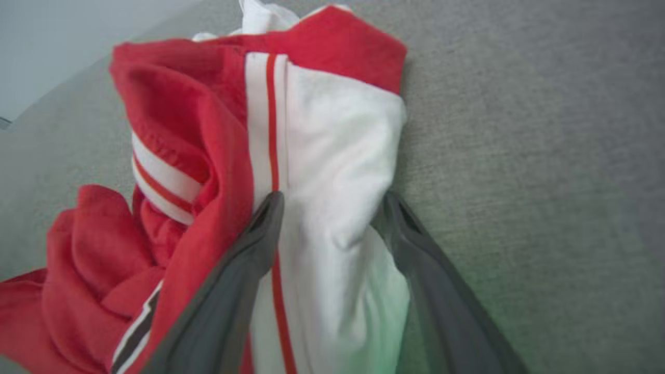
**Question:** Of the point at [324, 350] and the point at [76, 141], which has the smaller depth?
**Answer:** point at [324, 350]

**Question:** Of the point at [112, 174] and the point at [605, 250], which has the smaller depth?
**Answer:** point at [605, 250]

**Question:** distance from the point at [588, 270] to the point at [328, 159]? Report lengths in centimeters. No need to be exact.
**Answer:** 11

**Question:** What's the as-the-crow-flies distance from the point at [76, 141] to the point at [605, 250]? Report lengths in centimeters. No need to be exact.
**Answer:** 39

